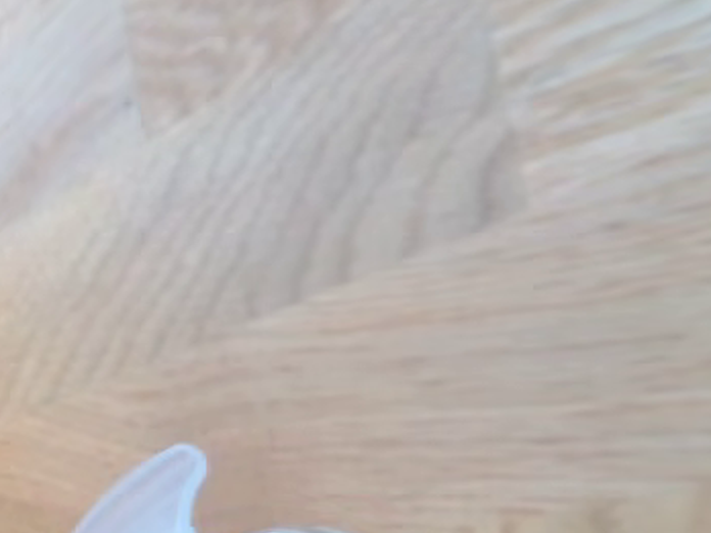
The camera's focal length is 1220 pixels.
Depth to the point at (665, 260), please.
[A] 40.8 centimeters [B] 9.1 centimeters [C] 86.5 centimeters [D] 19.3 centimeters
D
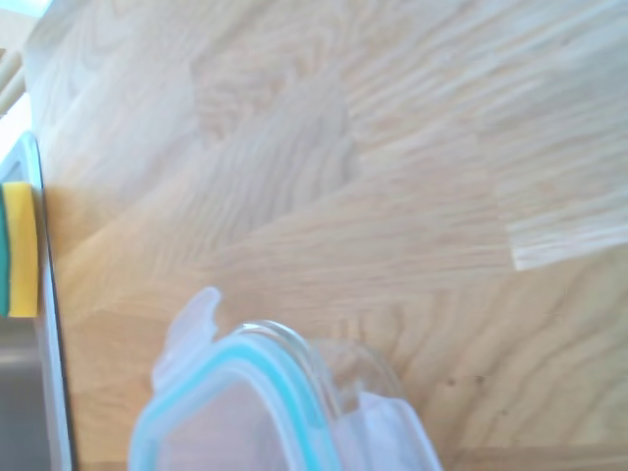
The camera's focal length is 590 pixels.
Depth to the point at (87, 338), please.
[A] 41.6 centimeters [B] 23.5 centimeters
A
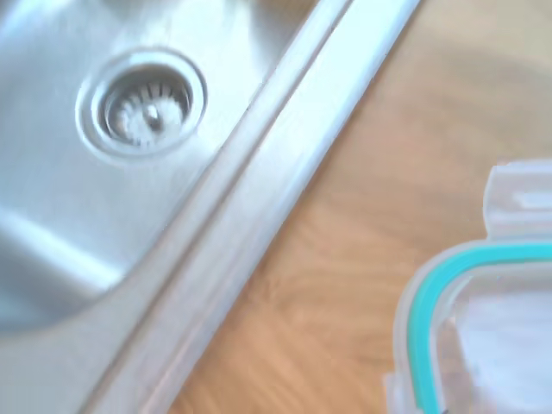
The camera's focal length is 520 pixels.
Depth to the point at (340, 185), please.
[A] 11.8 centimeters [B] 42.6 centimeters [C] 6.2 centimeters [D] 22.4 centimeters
D
